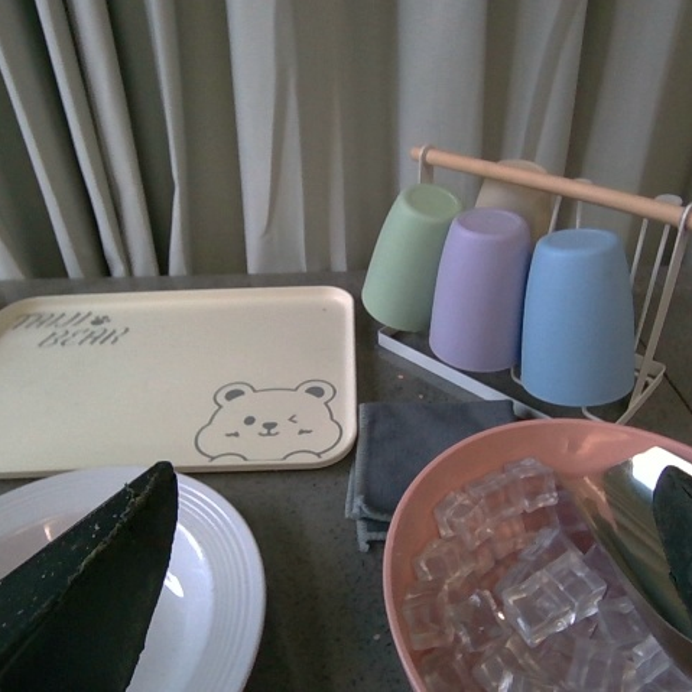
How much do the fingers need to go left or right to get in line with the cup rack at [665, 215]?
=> Right by 188 mm.
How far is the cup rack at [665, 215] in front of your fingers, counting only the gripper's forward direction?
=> About 299 mm.
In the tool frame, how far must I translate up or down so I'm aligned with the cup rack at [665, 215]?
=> Down by 42 mm.
